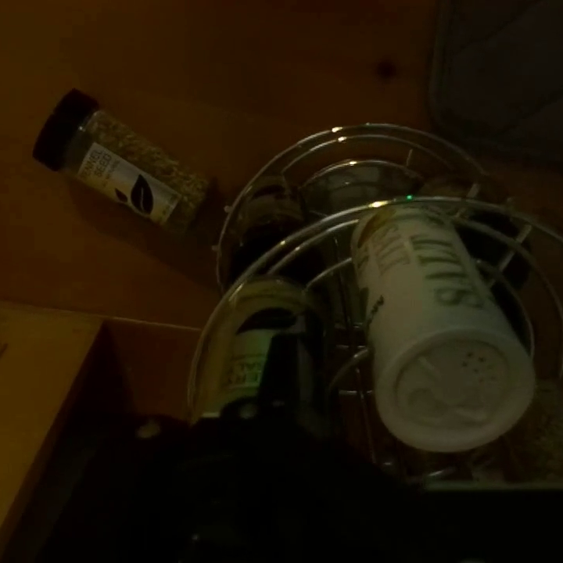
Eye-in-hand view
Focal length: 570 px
Input: What's the grasp width for the spice jar located at (89, 147)? Tell me briefly.
Output: About 3.7 cm across.
Input: Camera distance of the spice jar located at (89, 147)? Tell me briefly.
Output: Roughly 30.2 cm from the viewpoint.
